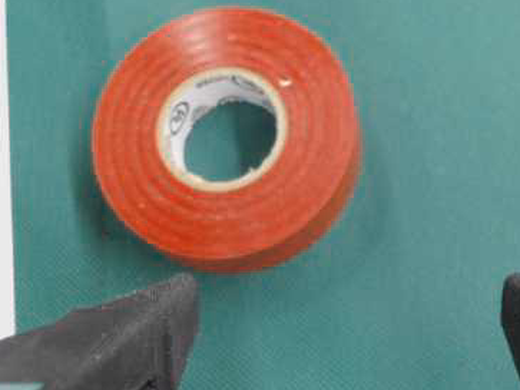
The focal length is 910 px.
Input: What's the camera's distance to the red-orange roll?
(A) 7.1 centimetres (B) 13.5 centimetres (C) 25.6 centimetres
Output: (C)
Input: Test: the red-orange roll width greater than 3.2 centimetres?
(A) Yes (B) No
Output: (A)
